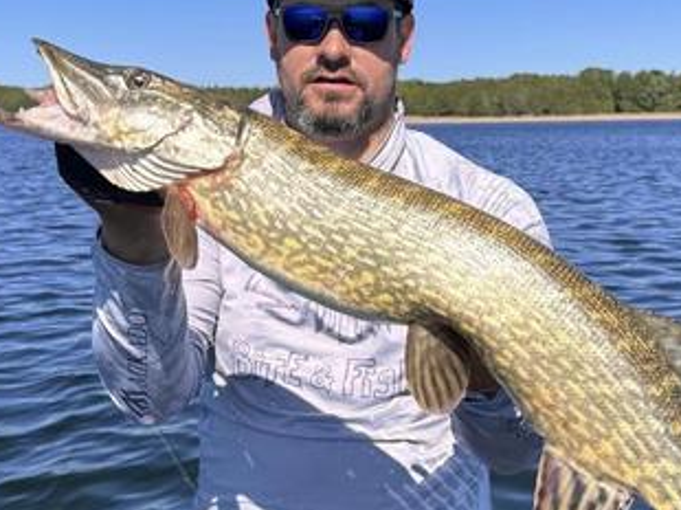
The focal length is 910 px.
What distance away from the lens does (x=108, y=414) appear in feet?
27.4

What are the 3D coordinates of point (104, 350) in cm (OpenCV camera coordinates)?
(-61, 25, 233)

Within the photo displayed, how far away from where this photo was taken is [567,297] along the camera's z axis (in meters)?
2.28

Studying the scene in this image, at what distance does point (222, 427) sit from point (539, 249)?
3.27ft

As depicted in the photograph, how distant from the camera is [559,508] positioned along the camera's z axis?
7.49 ft

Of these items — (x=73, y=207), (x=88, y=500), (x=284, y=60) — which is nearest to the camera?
(x=284, y=60)

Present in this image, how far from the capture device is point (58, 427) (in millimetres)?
8004

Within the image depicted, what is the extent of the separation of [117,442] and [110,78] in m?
5.81

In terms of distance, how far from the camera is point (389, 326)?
8.47 ft

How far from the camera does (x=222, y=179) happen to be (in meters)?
2.41

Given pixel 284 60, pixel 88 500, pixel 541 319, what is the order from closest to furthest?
pixel 541 319
pixel 284 60
pixel 88 500

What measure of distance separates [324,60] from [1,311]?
418 inches

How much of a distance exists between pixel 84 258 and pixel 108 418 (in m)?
8.75

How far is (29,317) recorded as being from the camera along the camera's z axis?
1189 cm

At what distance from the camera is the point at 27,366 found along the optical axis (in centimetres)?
982

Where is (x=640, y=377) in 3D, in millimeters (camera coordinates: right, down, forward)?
(738, 302, 2262)

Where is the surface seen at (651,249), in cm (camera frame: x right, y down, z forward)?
(559, -9, 1666)

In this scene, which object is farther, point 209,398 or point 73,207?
point 73,207

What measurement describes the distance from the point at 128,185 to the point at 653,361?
4.51 feet

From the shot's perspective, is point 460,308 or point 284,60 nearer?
point 460,308

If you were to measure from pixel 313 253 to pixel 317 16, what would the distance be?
807mm

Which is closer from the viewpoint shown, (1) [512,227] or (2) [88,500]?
(1) [512,227]

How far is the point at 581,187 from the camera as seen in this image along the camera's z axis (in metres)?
28.5
